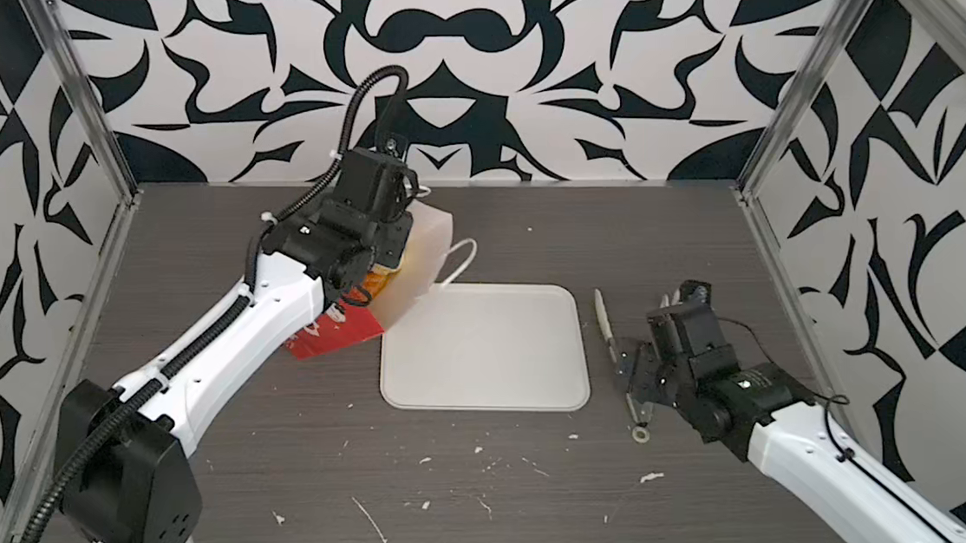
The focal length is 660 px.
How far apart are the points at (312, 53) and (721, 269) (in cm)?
78.3
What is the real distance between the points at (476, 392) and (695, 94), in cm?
64.7
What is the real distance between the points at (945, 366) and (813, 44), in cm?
52.3
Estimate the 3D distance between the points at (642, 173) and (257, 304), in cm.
96.0
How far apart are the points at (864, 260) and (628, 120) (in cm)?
43.4
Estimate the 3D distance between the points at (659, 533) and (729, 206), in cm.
64.8
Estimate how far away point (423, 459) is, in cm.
89.4
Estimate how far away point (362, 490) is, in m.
0.873
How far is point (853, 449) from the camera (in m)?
0.517
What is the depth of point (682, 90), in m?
1.133
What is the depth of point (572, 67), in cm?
108.8
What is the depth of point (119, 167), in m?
1.215
